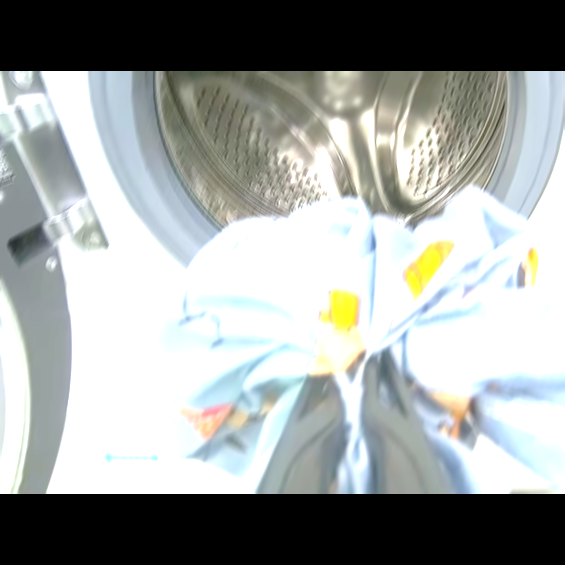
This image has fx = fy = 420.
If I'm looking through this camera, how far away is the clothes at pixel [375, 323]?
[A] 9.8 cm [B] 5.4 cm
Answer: A
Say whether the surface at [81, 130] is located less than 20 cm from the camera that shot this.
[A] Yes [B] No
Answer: B
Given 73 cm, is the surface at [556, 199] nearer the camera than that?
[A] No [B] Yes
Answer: B
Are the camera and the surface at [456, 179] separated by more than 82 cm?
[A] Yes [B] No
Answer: B
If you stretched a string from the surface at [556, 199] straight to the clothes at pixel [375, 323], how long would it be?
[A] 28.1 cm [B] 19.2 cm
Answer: A
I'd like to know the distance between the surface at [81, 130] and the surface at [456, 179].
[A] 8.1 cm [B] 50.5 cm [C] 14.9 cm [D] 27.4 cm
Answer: B
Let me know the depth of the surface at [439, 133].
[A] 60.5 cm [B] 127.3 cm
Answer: A
